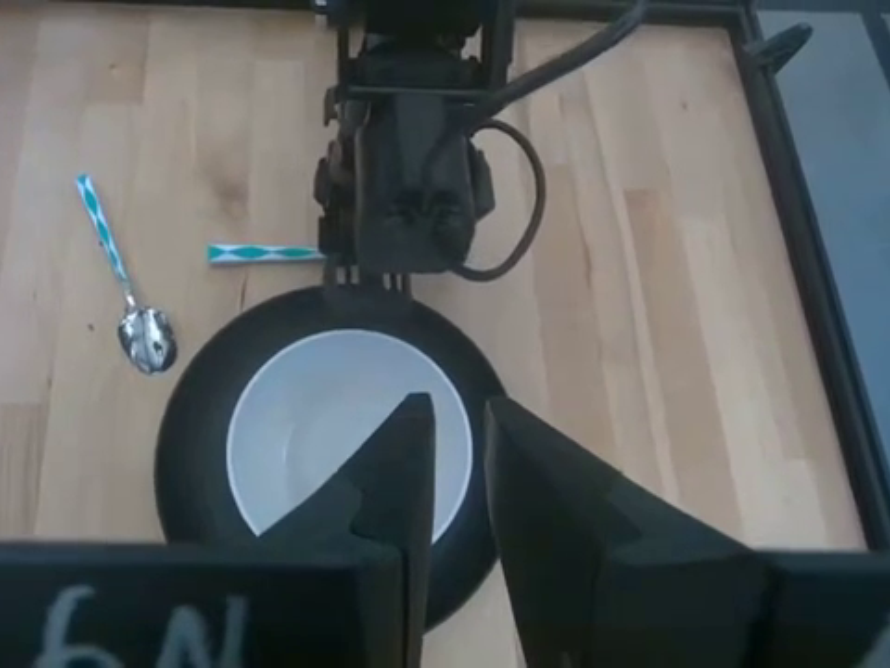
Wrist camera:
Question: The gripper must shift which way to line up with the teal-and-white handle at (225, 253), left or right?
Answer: left

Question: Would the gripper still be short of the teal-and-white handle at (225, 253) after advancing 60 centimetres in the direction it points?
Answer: no

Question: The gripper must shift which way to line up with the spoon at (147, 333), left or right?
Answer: left

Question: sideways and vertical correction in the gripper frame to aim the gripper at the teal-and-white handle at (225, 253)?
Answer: 15.4 centimetres to the left / 5.4 centimetres down

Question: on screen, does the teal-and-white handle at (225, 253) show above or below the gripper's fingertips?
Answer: above

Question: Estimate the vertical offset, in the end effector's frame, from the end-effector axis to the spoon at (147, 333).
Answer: 10.5 centimetres down

